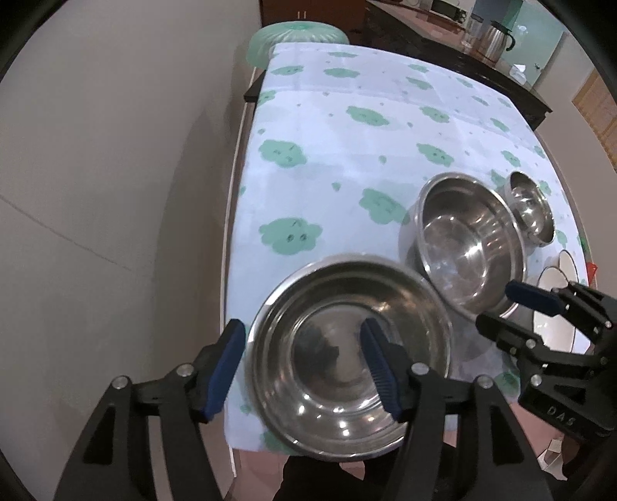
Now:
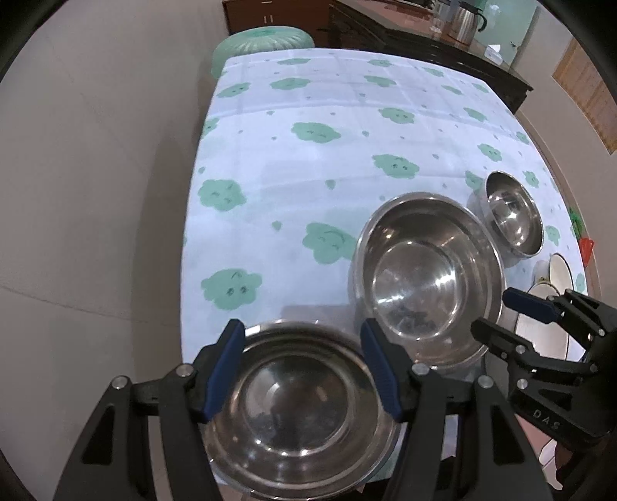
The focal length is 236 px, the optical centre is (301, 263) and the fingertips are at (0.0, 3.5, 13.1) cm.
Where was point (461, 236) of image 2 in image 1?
[490, 217]
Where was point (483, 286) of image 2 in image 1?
[507, 261]
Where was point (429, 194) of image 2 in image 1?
[468, 176]
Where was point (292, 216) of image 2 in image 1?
[349, 180]
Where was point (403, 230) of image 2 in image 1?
[444, 205]
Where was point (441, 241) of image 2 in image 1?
[473, 220]
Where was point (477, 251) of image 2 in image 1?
[503, 231]
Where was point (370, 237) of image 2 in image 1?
[424, 203]
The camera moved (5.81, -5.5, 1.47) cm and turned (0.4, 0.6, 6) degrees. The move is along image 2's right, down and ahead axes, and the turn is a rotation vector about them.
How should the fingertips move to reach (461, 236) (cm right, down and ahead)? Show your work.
Match in image 1: (490, 217)
Lens distortion: too large to triangulate
Depth by eye ≈ 22.3 cm
Right of the camera ≈ 18.2 cm
Down from the camera ≈ -3.1 cm
Offset = (right, down, depth) - fingertips = (18.2, -3.1, 22.3) - (0.0, 3.5, 13.1) = (18.2, -6.6, 9.2) cm
Between the fingers? no
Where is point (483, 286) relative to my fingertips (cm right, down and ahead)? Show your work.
Match in image 1: (507, 261)
Lens distortion: too large to triangulate
Depth by eye ≈ 20.6 cm
Right of the camera ≈ 20.4 cm
Down from the camera ≈ 2.6 cm
Offset = (right, down, depth) - fingertips = (20.4, 2.6, 20.6) - (0.0, 3.5, 13.1) = (20.4, -0.9, 7.5) cm
Between the fingers? no
